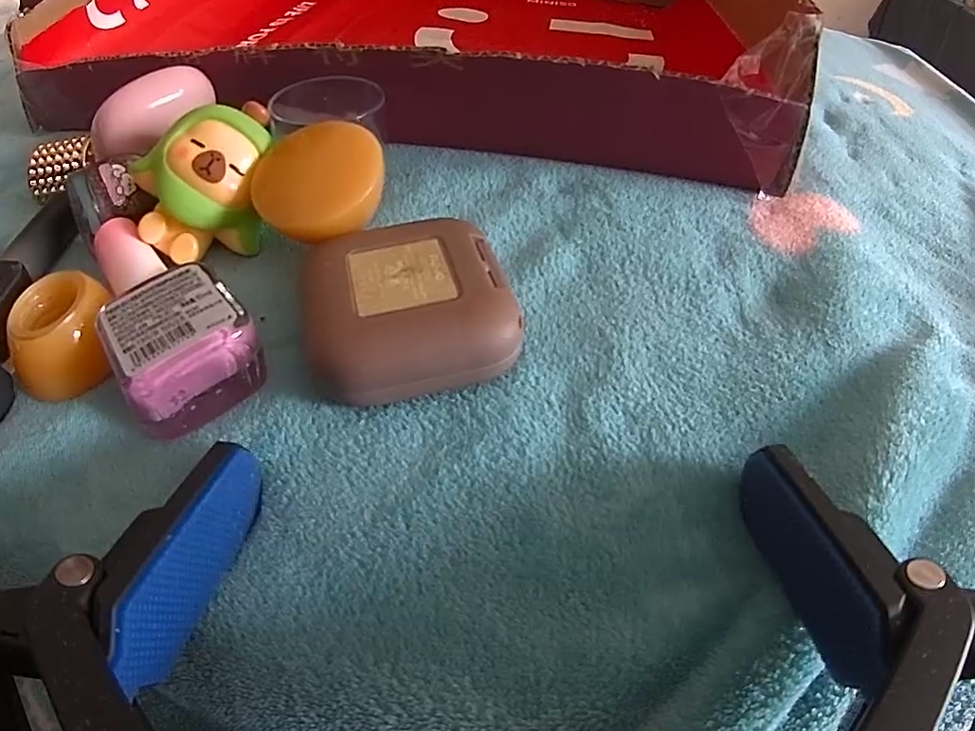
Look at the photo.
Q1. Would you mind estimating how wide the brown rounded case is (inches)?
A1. approximately 1.8 inches

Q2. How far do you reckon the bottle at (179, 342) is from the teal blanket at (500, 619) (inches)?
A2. approximately 3.4 inches

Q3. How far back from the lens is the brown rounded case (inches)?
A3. approximately 4.9 inches

